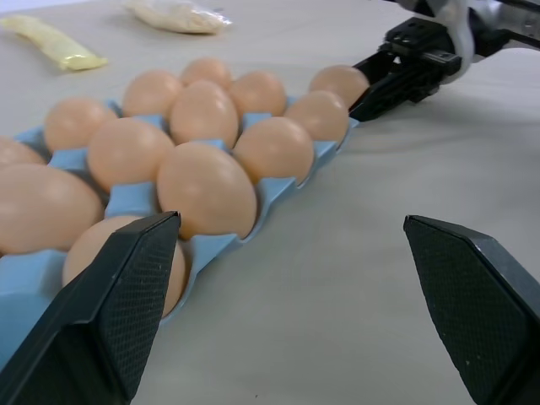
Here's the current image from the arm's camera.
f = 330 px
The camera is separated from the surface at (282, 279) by 6.2 in.
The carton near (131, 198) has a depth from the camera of 5.5 in.
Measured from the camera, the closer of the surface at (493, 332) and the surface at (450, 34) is the surface at (493, 332).
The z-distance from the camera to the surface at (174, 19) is 17.1 in.
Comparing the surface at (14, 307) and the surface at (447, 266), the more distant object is the surface at (14, 307).
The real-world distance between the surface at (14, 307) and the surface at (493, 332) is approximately 5.3 in.
